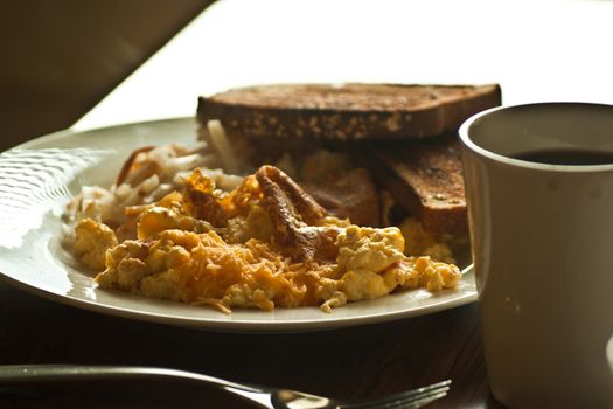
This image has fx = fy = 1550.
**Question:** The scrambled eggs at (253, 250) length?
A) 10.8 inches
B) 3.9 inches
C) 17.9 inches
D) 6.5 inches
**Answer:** D

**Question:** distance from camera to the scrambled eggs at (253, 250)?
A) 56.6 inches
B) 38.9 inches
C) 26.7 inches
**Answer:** C

